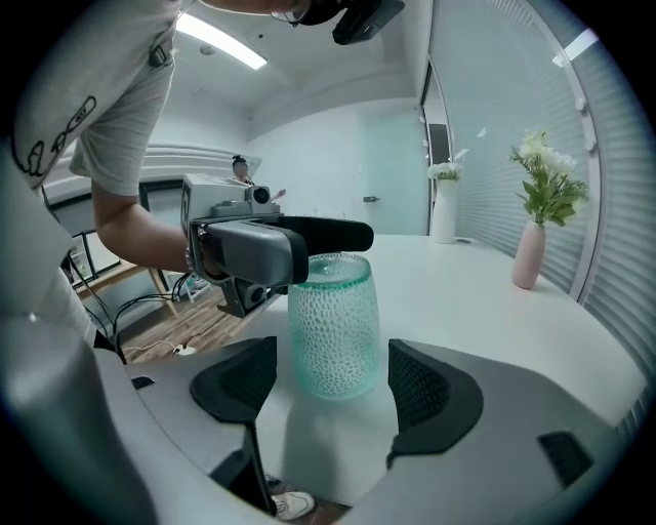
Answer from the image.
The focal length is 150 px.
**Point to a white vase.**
(443, 218)

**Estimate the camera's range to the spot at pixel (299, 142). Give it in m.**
It's about 2.05 m away.

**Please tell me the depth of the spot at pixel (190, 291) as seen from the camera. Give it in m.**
Depth: 1.71 m.

